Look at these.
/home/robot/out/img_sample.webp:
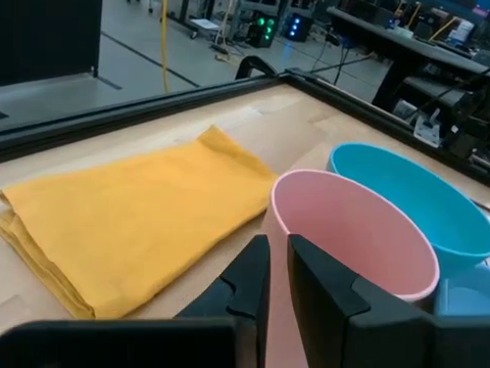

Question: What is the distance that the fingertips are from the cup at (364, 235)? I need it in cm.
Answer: Roughly 8.9cm.

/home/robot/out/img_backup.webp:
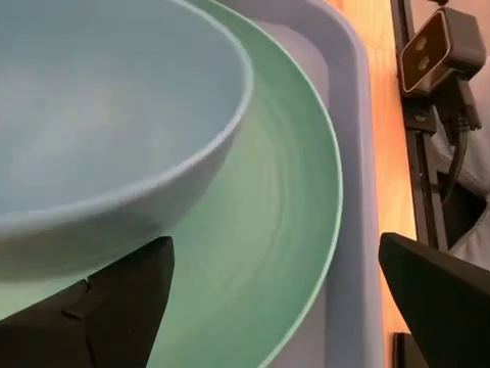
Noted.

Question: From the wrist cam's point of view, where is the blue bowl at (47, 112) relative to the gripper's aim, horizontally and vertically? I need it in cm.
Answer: Left 11.2cm, then up 3.4cm.

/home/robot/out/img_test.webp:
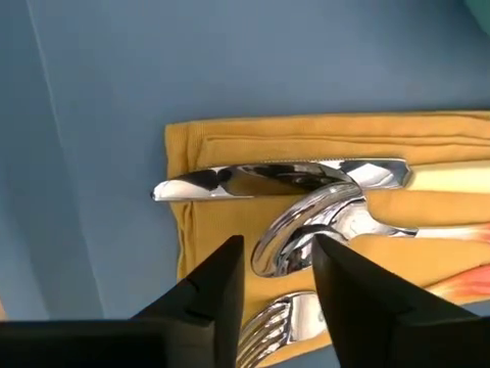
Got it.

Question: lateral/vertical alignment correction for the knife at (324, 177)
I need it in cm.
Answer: Right 1.7cm, then up 2.0cm.

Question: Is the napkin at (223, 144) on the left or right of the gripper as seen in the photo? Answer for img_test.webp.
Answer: Left.

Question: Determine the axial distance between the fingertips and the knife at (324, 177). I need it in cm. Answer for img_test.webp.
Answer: Roughly 1.2cm.

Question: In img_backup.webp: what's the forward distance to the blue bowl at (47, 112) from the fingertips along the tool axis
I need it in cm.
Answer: Roughly 7.6cm.

